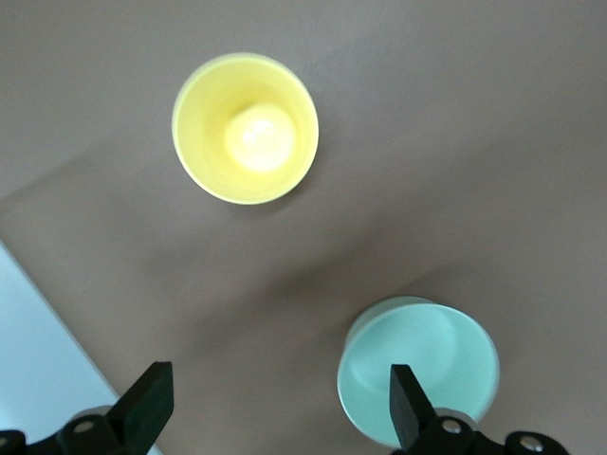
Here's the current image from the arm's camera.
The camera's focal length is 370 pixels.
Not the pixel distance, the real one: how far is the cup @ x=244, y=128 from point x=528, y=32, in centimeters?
Around 21.5 centimeters
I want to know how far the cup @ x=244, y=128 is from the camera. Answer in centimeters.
Around 26.0 centimeters
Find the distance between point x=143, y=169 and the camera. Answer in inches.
Around 10.7 inches
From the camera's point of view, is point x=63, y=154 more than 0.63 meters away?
No
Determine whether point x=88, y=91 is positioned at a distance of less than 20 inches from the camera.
Yes
